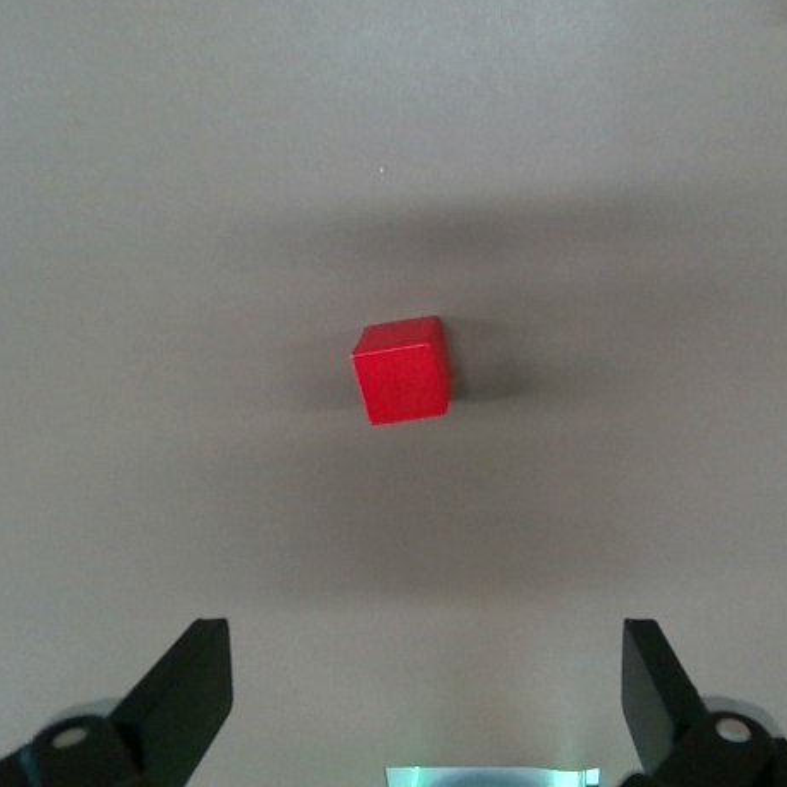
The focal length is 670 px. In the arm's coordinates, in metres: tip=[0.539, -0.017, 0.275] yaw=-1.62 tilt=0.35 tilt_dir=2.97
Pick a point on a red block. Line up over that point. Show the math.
Red block: pixel (402, 359)
Spot straight below the gripper: (470, 292)
Error right in the picture ≈ -0.038 m
Error up in the picture ≈ -0.024 m
Picture right, in the arm's axes = (cos(yaw), sin(yaw)) = (cos(-1.62), sin(-1.62)) = (-0.049, -0.999)
Picture up, in the arm's axes = (-sin(yaw), cos(yaw)) = (0.999, -0.049)
Move = error right × picture right + error up × picture up = -0.038 × (-0.049, -0.999) + (-0.024) × (0.999, -0.049) = (-0.022, 0.039) m
Target = tip + move = (0.539, -0.017) + (-0.022, 0.039) = (0.517, 0.022) m
Distance to move = √((-0.022)² + 0.039²) = 0.045 m
Lined up before the move (within 0.02 m)? 0.045 ≥ 0.02, so no
